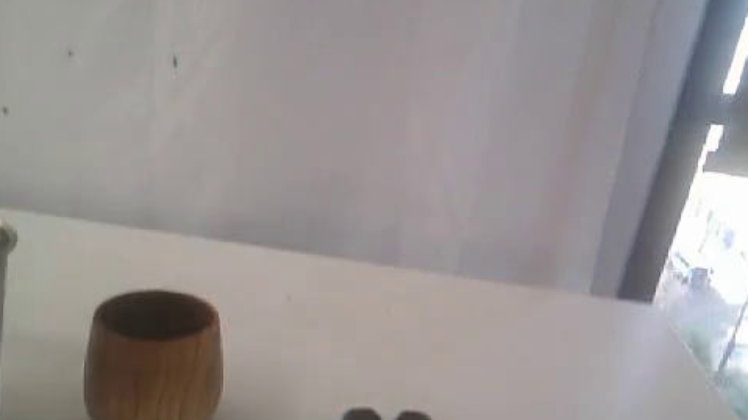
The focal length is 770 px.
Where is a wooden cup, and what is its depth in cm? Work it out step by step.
Location: (153, 378)
Edges: (85, 372), (222, 372)
Apparent size = 222 - 85 = 137 px
Physical size ≈ 7.4 cm
Depth = focal length × physical size / apparent size = 770 × 7.4 / 137 = 41.6 cm
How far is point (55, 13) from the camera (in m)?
0.708
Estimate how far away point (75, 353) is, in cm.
54.7
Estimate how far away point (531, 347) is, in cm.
66.4
